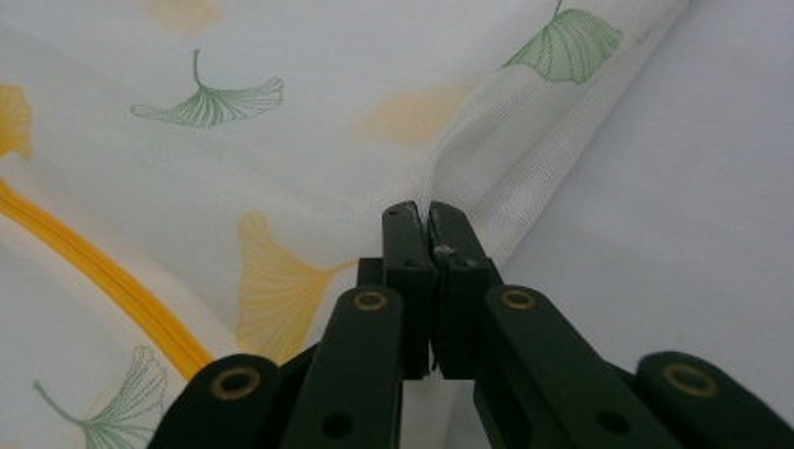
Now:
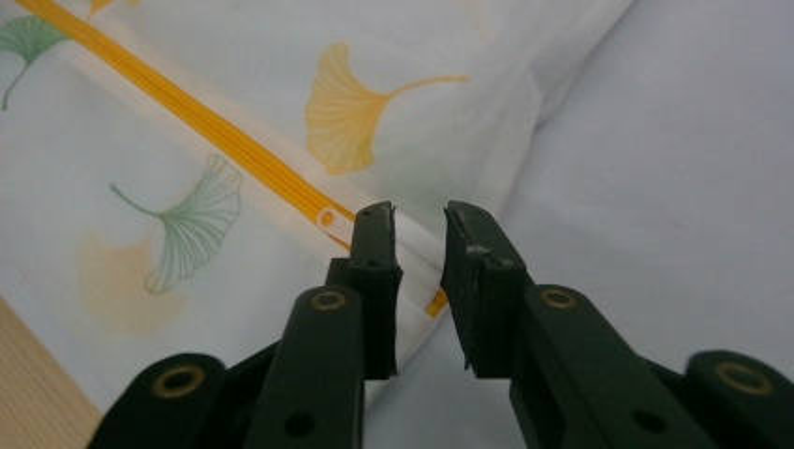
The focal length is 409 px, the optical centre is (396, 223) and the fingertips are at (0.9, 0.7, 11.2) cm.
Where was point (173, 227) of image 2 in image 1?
[93, 441]
